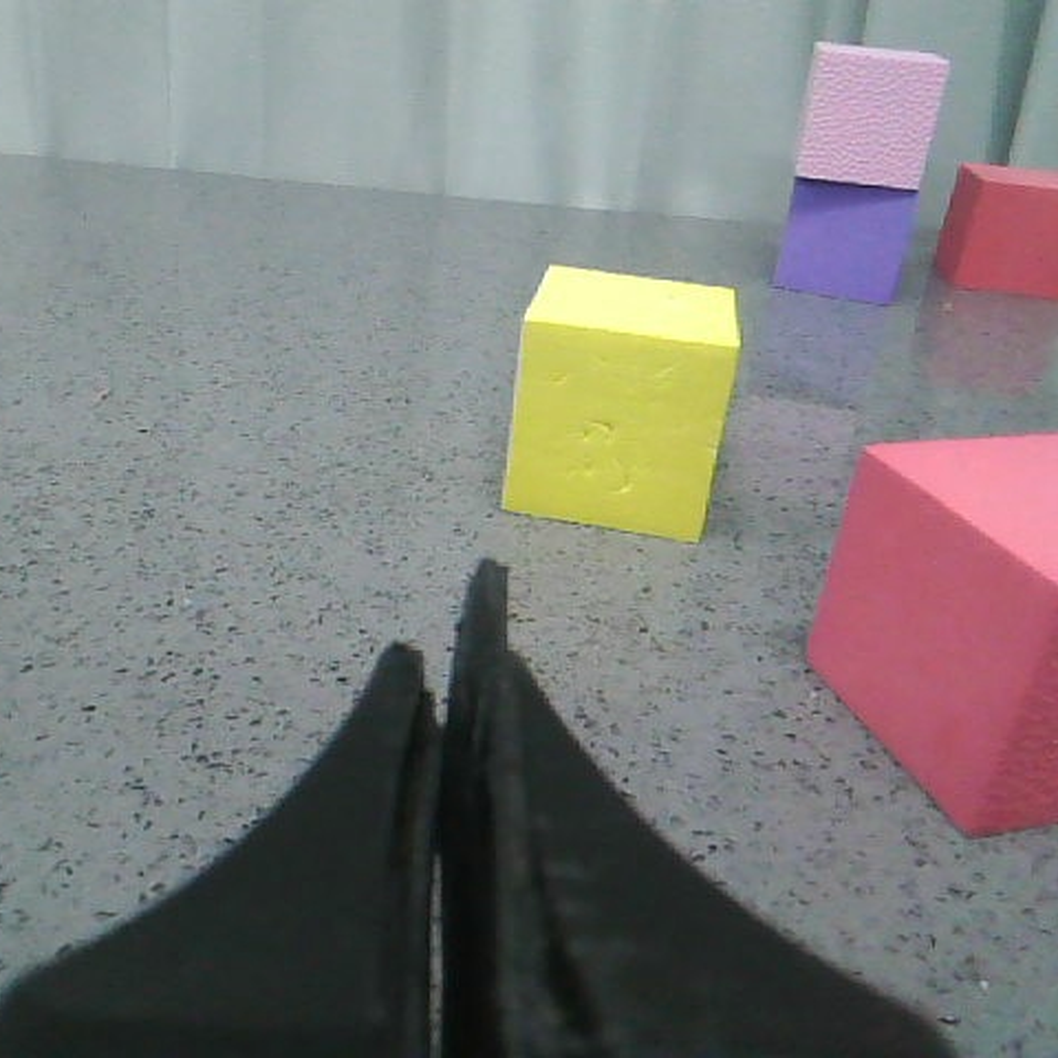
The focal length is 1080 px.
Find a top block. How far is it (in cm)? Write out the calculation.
Pixel: (873, 98)
Edges: (804, 106), (933, 125)
Size in the image = √((933 - 804)² + (125 - 106)²) = 130 px
Physical size ≈ 6.1 cm
Distance = focal length · physical size / size in the image = 1080 · 6.1 / 130 = 50.7 cm
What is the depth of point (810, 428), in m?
0.41
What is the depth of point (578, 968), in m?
0.06
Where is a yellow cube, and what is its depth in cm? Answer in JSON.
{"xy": [629, 358], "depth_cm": 30.1}
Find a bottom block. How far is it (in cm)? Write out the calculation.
Pixel: (849, 230)
Edges: (784, 229), (906, 249)
Size in the image = √((906 - 784)² + (249 - 229)²) = 124 px
Physical size ≈ 6.1 cm
Distance = focal length · physical size / size in the image = 1080 · 6.1 / 124 = 53.1 cm
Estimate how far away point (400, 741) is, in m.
0.10
